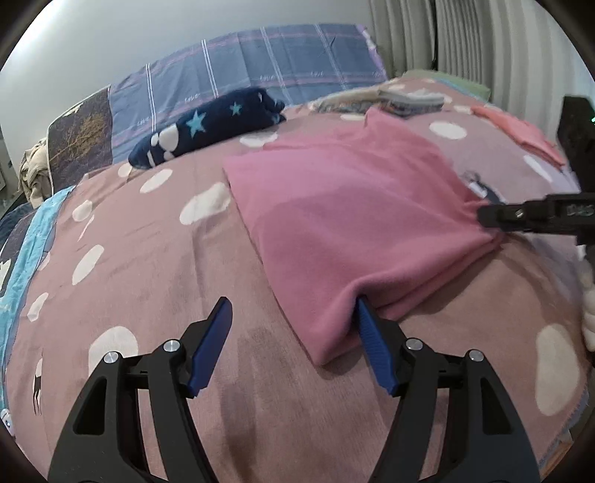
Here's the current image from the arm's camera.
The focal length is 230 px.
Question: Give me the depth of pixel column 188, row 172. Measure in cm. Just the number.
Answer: 32.4

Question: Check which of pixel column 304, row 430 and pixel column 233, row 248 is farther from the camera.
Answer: pixel column 233, row 248

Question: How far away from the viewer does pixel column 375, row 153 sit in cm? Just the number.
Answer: 21.6

